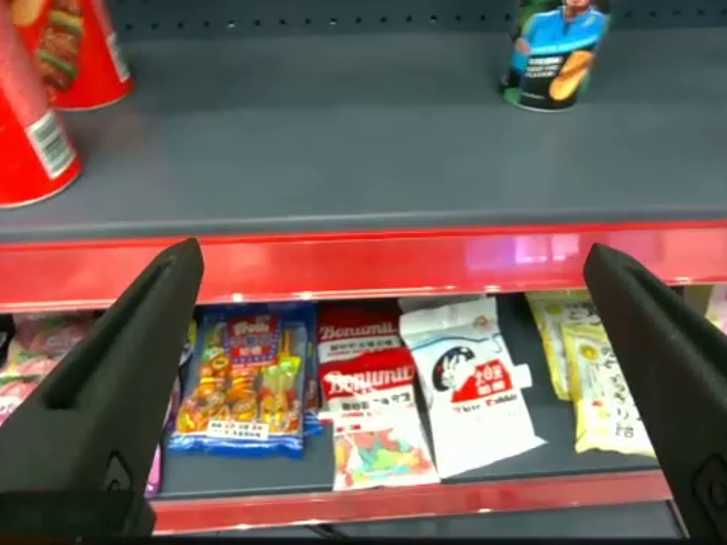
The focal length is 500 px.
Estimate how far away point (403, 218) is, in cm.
29.4
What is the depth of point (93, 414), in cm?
7.6
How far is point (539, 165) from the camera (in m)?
0.33
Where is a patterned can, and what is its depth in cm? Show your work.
Position in the image: (561, 31)
Edge pixels: (514, 41), (592, 60)
Span in pixels = √((592 - 514)² + (60 - 41)²) = 80 px
Actual span ≈ 5.7 cm
Depth = focal length × actual span / span in pixels = 500 × 5.7 / 80 = 35.6 cm
